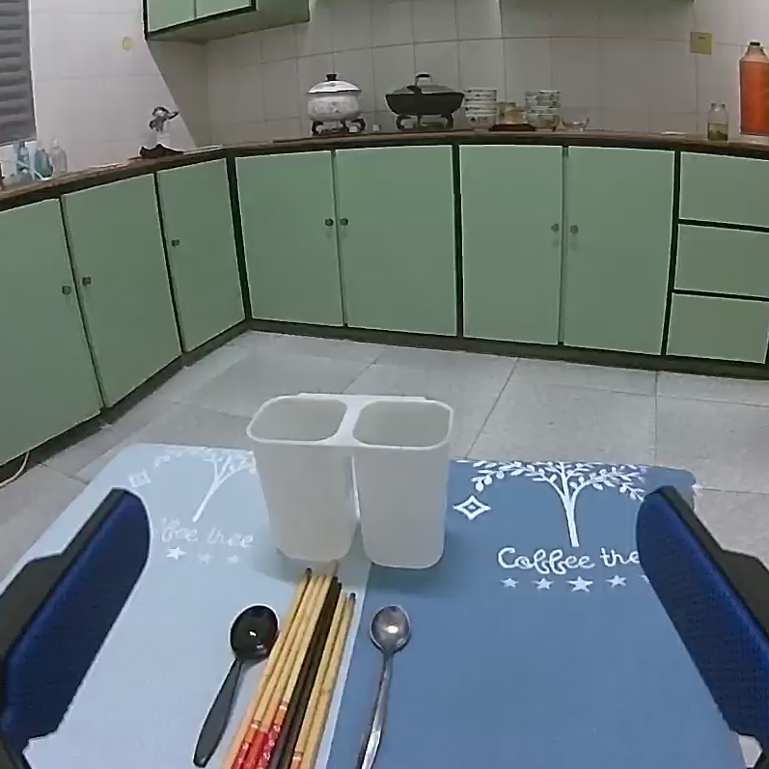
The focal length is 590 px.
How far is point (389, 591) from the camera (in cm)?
43.0
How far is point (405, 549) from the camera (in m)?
0.447
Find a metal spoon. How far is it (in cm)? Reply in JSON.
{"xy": [389, 629], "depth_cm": 38.6}
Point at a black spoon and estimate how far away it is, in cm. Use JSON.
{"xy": [255, 629], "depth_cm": 37.9}
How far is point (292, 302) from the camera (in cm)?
239.8
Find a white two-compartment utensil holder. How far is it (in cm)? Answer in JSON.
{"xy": [319, 447], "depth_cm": 41.7}
